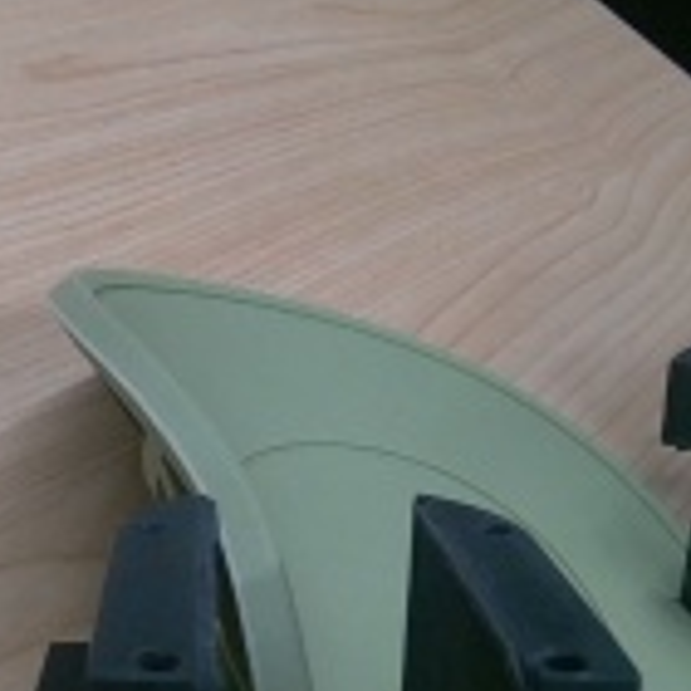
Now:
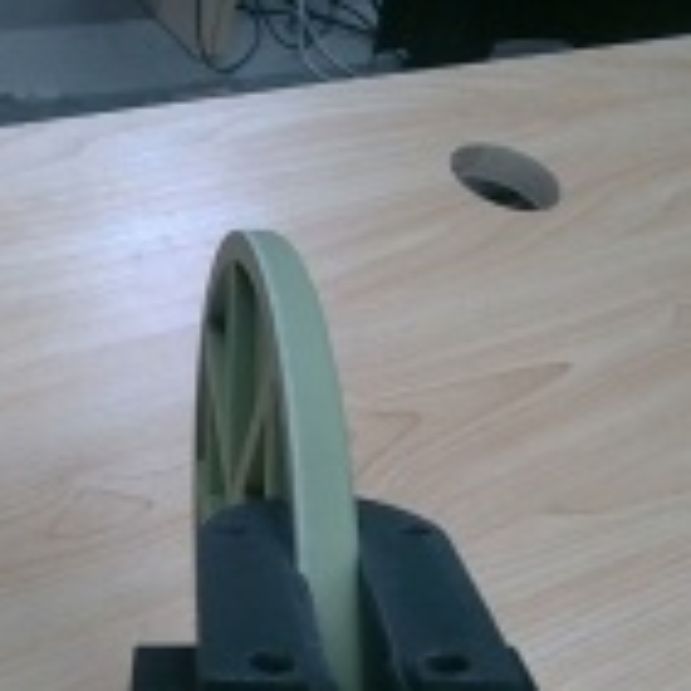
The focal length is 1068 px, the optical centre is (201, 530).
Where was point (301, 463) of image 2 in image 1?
moved
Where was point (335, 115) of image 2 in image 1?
out of view
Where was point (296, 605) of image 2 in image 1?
on the gripper
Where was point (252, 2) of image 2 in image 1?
out of view
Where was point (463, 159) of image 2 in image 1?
out of view
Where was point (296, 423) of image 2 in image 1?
moved
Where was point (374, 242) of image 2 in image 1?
out of view
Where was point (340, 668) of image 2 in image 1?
on the gripper
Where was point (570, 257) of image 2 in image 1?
out of view
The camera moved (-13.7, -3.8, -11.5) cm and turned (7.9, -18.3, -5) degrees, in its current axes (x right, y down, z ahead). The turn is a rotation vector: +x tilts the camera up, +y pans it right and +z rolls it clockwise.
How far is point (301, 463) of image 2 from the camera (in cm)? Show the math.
In image 1: it moved, so can't triangulate
Estimated depth ~ 10.2 cm
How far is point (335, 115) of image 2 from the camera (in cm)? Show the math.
In image 1: out of view, so can't triangulate
Estimated depth ~ 45.7 cm
